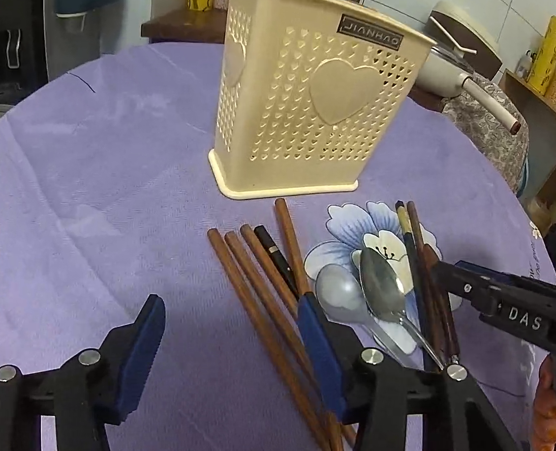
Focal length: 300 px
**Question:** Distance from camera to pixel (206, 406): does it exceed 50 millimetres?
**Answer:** Yes

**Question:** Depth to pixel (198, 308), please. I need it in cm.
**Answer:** Around 16.2 centimetres

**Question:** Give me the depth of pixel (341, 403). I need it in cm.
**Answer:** Around 6.5 centimetres

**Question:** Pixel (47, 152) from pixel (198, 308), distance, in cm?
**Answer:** Around 19.4 centimetres

